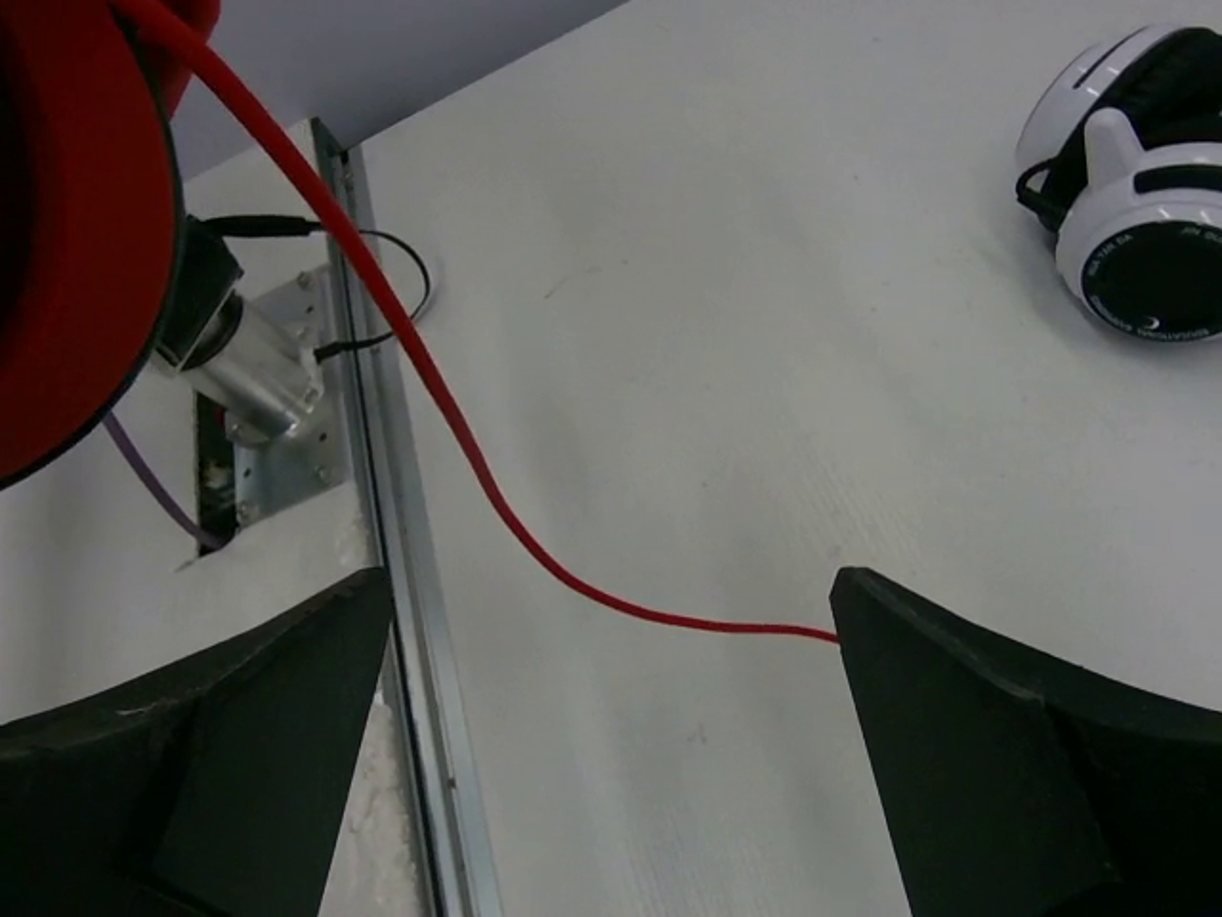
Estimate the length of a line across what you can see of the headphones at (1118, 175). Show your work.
Real size ≈ 12.6 cm
Edge pixels: (1118, 41), (1118, 329)
Apparent size = 329 - 41 = 288 px
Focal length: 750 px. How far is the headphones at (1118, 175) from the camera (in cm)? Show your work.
Distance from the camera = focal length * real size / apparent size = 750 * 12.6 / 288 = 32.8 cm
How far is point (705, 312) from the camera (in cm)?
45.5
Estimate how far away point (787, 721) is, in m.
0.34
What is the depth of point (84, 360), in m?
0.09
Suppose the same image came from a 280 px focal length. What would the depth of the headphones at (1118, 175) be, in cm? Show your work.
Distance from the camera = focal length * real size / apparent size = 280 * 12.6 / 288 = 12.2 cm
